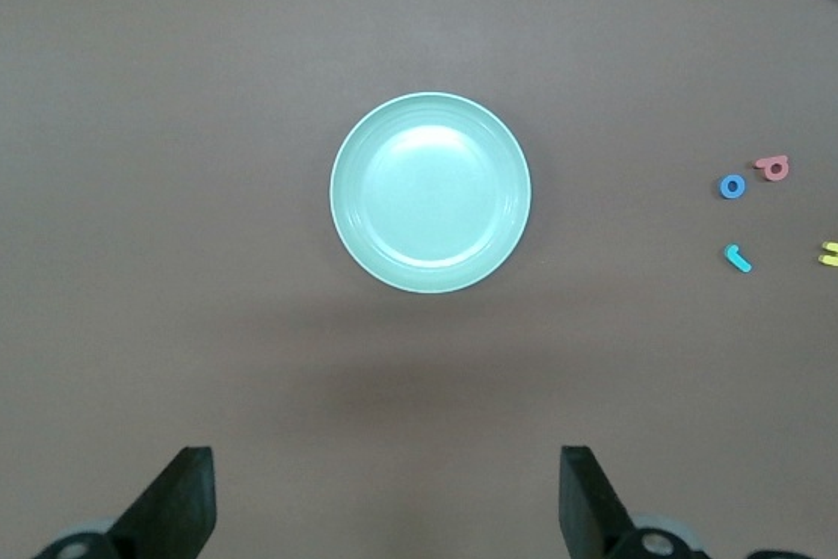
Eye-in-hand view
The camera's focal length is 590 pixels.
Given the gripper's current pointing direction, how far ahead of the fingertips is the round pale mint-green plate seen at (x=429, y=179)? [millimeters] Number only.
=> 439
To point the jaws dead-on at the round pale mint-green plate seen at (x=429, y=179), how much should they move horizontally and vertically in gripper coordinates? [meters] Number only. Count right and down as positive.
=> [+0.013, -0.084]
